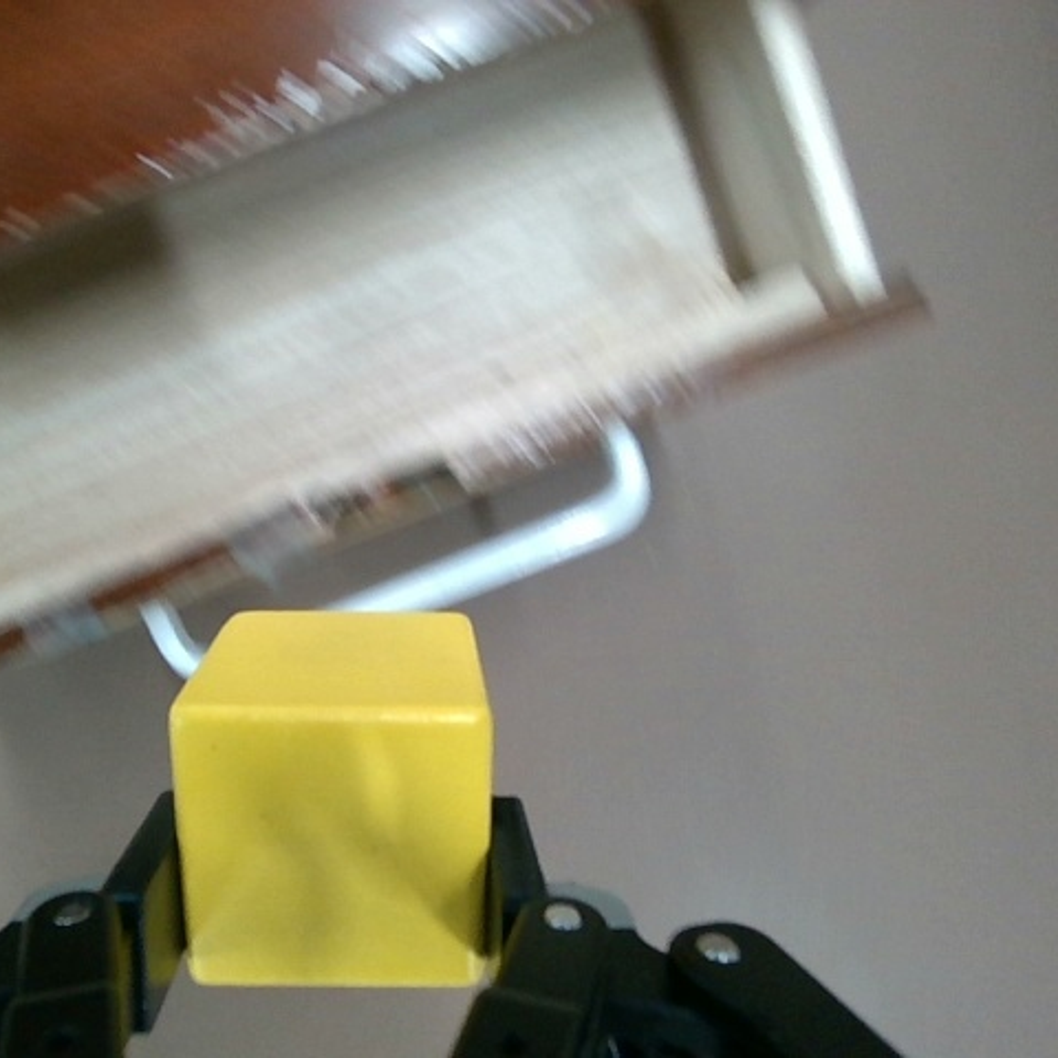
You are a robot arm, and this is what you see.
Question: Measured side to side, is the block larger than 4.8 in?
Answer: no

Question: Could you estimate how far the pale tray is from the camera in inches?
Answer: approx. 11.7 in

